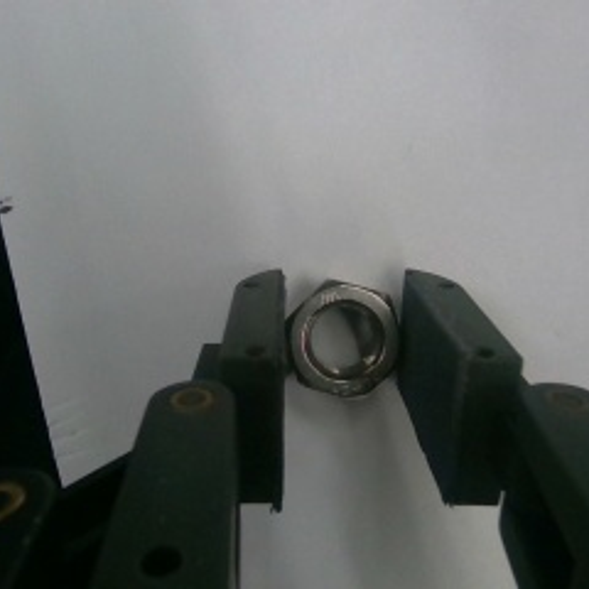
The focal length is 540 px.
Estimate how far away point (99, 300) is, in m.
0.114
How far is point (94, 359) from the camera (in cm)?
11.4
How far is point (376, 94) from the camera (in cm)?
11.3
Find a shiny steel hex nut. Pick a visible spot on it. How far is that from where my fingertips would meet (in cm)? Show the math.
Where the fingertips would meet: at (335, 325), depth ~ 11.2 cm
Shiny steel hex nut: at (364, 305), depth ~ 9.0 cm
Ahead = object depth - fingertip depth = 9.0 - 11.2 = -2.2 cm
Right of the fingertips ~ 0.3 cm
Down from the fingertips ~ -0.5 cm
Distance = sqrt(ahead**2 + right**2 + down**2) = sqrt((-2.2)**2 + 0.3**2 + (-0.5)**2) = 2.3 cm
